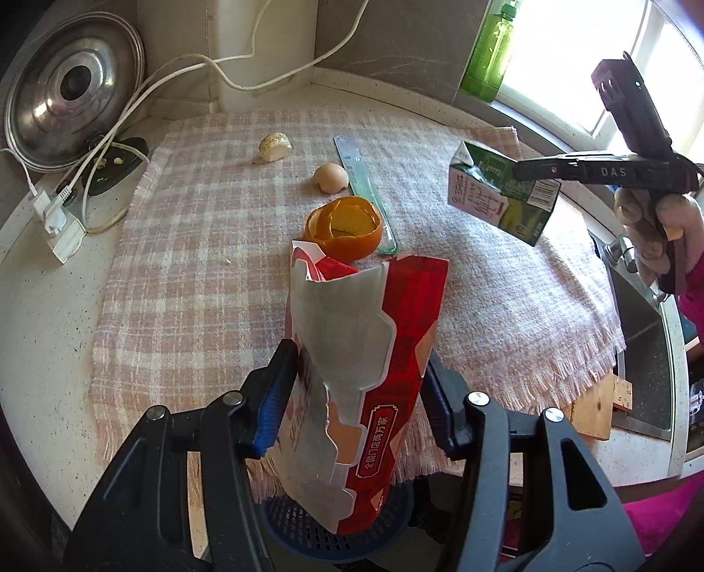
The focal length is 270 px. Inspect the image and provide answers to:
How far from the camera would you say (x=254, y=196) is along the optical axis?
269 mm

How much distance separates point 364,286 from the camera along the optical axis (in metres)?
0.072

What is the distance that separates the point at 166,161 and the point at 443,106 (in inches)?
20.21

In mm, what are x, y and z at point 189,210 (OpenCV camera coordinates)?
(-174, -72, 244)

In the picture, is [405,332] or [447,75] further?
[447,75]

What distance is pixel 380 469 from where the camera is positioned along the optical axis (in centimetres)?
8.8

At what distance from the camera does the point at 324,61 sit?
18.47 inches

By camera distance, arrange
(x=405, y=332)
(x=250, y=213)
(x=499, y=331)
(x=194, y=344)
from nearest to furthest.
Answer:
(x=405, y=332), (x=194, y=344), (x=499, y=331), (x=250, y=213)

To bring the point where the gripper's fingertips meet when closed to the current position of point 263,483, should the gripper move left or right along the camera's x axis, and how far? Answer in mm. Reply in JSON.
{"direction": "left", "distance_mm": 63}

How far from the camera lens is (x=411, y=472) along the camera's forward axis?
0.528 feet

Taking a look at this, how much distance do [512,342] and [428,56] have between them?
532mm

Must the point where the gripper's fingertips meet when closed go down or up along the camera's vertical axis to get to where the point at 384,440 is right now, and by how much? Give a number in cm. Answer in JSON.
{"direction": "down", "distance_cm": 2.1}

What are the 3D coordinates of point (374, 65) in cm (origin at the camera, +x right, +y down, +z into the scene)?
(4.5, -45.6, 44.7)

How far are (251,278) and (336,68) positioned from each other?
545 mm

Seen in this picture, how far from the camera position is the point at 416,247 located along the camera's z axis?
263 mm

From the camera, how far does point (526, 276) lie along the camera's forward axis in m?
0.253

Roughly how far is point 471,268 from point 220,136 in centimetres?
37.4

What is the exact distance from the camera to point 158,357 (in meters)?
0.163

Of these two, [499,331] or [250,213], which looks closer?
[499,331]

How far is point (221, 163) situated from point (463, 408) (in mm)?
351

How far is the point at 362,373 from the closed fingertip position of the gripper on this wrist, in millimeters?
55

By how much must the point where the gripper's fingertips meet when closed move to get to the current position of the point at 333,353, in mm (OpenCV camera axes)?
(-6, -13, -52)

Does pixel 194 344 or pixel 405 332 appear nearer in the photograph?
pixel 405 332

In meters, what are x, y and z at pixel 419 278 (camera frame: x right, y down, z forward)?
(0.017, 0.000, 0.069)

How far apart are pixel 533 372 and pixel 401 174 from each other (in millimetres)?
278

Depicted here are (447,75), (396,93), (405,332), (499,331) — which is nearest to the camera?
(405,332)

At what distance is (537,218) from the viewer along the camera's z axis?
7.72 inches
